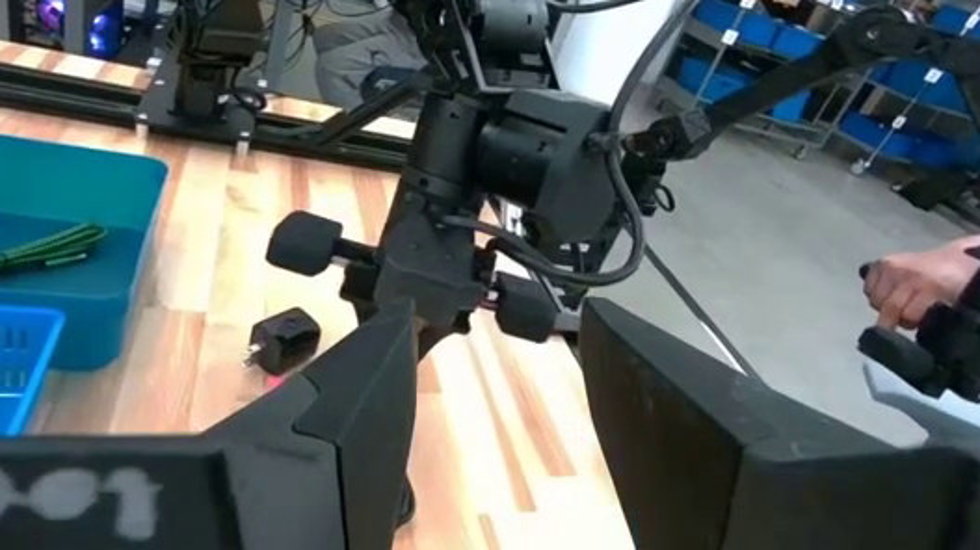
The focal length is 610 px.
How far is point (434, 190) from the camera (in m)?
0.347
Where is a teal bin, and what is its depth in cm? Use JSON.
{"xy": [43, 186], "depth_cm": 48.2}
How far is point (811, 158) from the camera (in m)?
5.611
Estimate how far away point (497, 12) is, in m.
0.338
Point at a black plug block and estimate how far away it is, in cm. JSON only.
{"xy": [287, 335], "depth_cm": 42.2}
